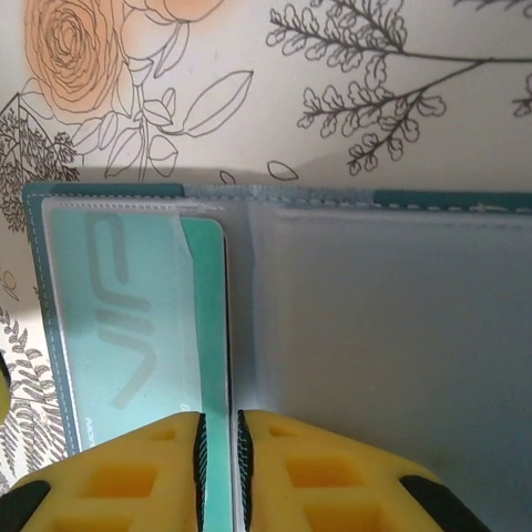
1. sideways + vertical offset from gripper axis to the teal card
20 millimeters to the left, then 25 millimeters up
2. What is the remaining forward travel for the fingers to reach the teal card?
23 millimeters
